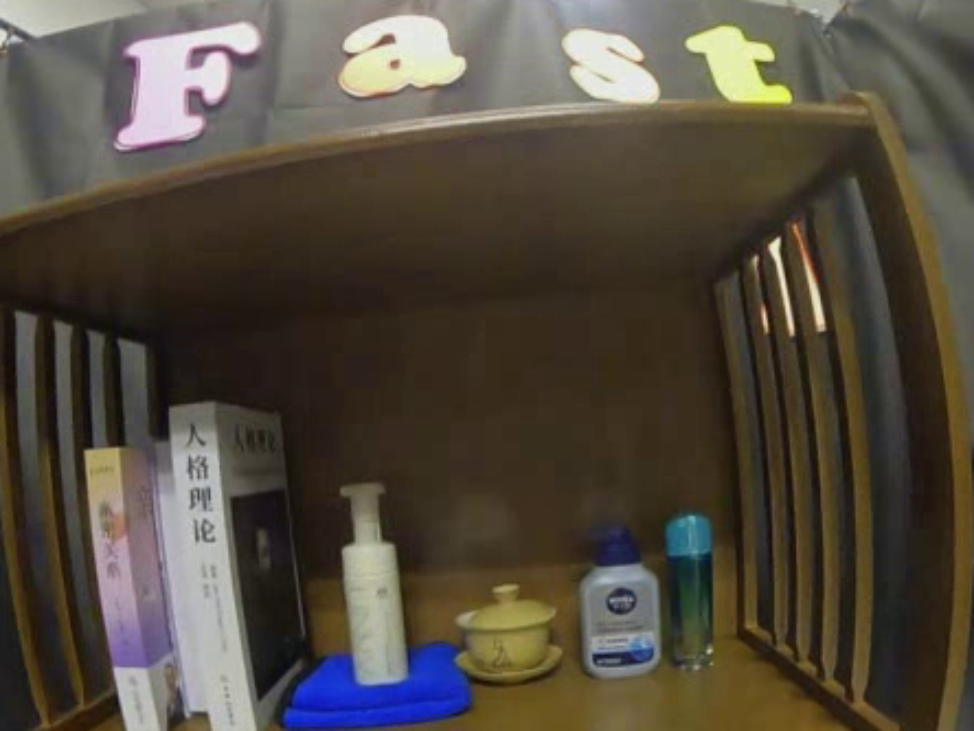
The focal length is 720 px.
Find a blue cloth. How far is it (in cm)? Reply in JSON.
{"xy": [332, 701], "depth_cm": 48.5}
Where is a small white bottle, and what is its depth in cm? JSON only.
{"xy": [371, 558], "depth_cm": 55.0}
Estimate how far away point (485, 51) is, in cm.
120.3
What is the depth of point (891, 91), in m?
1.058
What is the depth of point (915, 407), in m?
0.285
